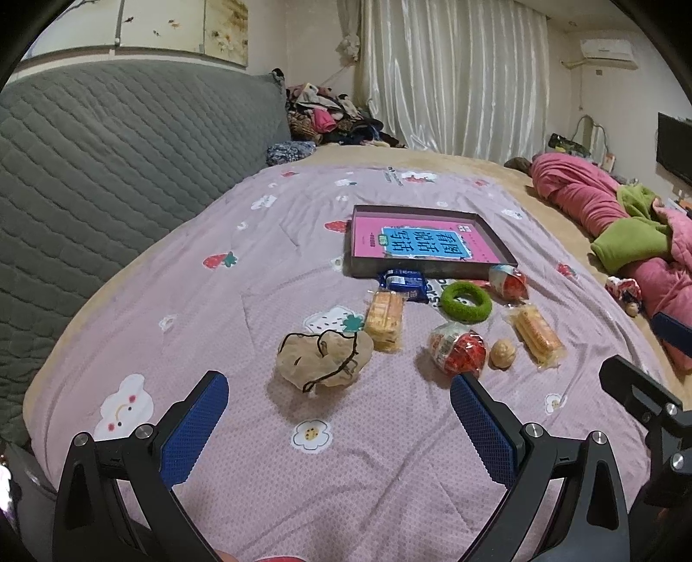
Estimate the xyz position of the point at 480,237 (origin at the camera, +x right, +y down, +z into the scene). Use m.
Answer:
(0.306, -0.131, 0.527)

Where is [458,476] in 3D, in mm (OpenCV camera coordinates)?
(98, 153, 173)

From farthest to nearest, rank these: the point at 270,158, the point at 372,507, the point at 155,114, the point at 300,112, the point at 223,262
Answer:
the point at 300,112 > the point at 270,158 > the point at 155,114 > the point at 223,262 > the point at 372,507

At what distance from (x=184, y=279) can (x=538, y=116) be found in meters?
3.588

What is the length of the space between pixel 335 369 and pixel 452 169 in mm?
1230

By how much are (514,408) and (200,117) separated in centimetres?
108.6

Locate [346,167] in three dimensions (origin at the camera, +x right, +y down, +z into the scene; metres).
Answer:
(0.016, -0.509, 0.969)

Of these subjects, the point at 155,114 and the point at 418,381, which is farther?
the point at 155,114

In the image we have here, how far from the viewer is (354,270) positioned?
1.397 feet

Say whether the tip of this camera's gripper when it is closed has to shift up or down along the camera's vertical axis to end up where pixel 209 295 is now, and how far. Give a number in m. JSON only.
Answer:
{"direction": "up", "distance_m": 0.037}

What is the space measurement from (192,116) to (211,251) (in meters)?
0.588

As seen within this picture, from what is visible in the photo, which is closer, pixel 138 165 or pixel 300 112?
pixel 138 165

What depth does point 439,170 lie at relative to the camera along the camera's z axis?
1.067 meters

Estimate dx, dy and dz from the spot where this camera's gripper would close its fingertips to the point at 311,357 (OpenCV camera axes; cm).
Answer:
(-2.6, 1.8, 9.5)

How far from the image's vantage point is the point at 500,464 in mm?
61

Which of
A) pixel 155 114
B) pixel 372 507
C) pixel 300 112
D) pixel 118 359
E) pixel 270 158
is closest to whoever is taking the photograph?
pixel 372 507

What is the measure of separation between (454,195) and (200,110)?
896 mm

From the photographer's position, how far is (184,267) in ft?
1.376

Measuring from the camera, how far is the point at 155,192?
0.530 m

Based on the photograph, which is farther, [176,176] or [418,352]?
[176,176]

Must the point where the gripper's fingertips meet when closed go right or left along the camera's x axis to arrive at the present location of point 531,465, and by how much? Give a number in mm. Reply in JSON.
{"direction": "right", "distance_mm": 52}

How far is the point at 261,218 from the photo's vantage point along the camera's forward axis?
584 mm

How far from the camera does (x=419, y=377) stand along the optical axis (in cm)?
26.3

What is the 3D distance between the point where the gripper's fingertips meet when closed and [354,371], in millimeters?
75

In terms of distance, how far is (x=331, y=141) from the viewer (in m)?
1.701

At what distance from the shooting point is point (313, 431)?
21.8cm

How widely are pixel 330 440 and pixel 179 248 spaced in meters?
0.464
